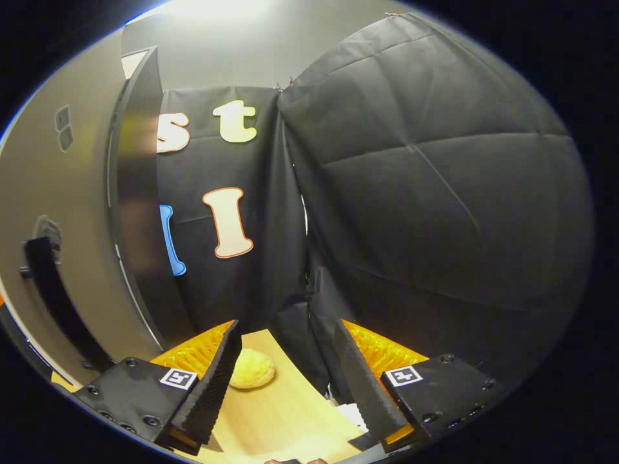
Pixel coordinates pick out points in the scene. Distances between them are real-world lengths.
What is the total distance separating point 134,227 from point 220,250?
50.2 cm

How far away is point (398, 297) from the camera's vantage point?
523mm

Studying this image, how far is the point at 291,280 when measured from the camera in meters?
0.906

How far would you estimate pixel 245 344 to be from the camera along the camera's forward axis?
70.5cm

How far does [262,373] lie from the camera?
0.474m

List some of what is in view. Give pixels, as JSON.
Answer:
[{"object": "dark handle", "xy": [58, 303]}, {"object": "light wooden desk", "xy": [278, 418]}]

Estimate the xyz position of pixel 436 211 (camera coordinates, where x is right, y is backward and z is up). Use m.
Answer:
(0.270, -0.375, 0.051)

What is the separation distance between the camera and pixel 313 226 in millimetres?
876

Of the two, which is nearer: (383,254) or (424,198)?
(424,198)

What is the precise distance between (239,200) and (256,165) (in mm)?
200

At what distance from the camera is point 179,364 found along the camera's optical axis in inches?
2.65

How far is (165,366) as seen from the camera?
61mm

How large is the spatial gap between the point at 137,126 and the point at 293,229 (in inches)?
29.14

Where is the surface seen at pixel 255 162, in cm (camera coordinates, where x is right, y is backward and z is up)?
(-23.5, -85.7, 35.9)

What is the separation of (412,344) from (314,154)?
2.636ft

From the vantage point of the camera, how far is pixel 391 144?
0.436 metres

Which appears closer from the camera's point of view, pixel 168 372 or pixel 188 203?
pixel 168 372

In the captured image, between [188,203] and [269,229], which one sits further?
[269,229]
